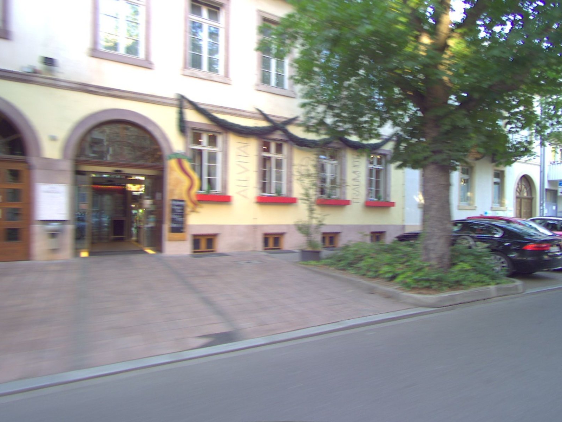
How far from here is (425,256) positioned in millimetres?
6794

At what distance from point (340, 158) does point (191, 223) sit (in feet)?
20.3

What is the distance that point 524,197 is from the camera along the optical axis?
2039 cm

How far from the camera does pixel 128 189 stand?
579 inches

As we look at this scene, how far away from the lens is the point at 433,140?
6683mm

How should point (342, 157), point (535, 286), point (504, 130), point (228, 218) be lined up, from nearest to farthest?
point (535, 286) < point (504, 130) < point (228, 218) < point (342, 157)

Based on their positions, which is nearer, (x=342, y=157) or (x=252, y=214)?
(x=252, y=214)

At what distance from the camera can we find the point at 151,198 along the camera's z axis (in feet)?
37.6

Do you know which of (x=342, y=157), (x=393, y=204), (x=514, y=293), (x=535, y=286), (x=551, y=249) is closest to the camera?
(x=514, y=293)

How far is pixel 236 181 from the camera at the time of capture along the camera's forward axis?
1112 centimetres

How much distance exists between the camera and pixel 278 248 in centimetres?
1157

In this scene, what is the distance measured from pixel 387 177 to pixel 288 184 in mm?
4886

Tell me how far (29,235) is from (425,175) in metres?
9.40

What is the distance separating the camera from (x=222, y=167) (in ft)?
35.9

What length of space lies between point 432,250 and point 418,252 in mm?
275

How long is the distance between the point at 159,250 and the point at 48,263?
2.90m

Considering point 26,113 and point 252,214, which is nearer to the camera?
point 26,113

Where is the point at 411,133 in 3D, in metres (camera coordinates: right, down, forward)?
(2.65, -1.51, 6.98)

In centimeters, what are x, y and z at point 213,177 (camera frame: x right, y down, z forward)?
(-222, -105, 1147)

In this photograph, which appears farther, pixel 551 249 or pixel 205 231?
pixel 205 231

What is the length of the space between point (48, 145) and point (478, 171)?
18350mm

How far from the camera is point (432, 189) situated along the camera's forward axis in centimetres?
673

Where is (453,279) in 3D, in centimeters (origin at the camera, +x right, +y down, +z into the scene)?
(334, 128, 664)
